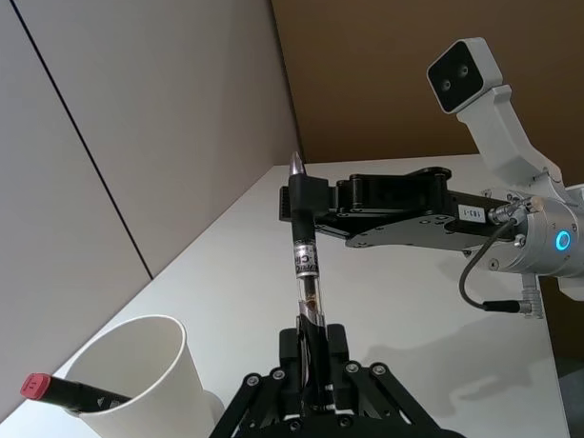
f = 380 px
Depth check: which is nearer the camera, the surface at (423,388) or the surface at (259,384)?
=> surface at (259,384)
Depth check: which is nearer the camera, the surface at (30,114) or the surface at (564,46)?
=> surface at (30,114)
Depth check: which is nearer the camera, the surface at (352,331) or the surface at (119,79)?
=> surface at (352,331)
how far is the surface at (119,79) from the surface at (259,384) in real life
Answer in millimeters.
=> 486
